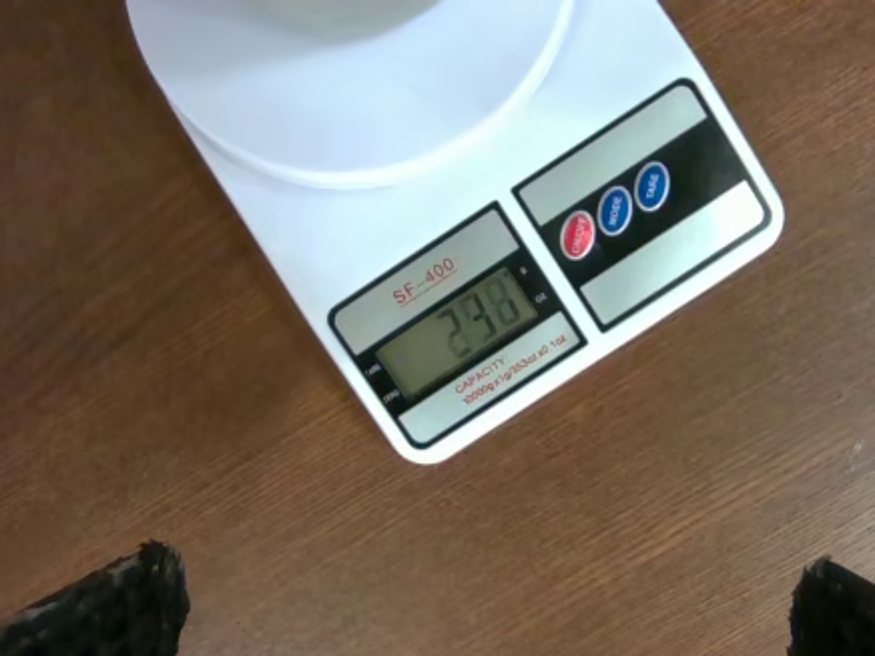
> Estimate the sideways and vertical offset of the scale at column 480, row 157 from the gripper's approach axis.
0.6 centimeters to the left, 3.9 centimeters up.
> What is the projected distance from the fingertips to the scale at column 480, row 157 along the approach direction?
Roughly 14.7 centimeters.
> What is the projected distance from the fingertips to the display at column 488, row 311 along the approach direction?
Roughly 12.8 centimeters.
